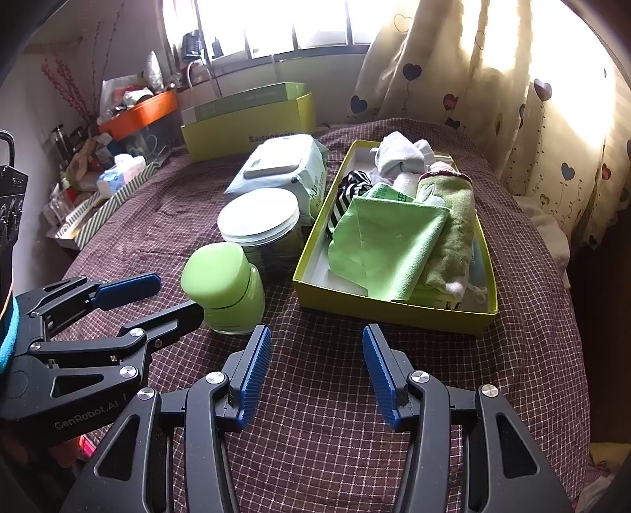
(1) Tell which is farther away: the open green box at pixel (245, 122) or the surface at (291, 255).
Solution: The open green box at pixel (245, 122), I'd say.
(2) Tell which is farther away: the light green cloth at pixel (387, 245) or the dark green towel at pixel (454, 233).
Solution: The light green cloth, I'd say.
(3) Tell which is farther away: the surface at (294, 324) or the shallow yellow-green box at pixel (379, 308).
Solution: The surface at (294, 324), I'd say.
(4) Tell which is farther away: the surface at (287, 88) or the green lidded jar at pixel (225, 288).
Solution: The surface at (287, 88), I'd say.
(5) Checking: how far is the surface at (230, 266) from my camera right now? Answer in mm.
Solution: Somewhere near 157 mm.
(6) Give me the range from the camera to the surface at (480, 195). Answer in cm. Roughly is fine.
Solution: I'd estimate 28 cm.
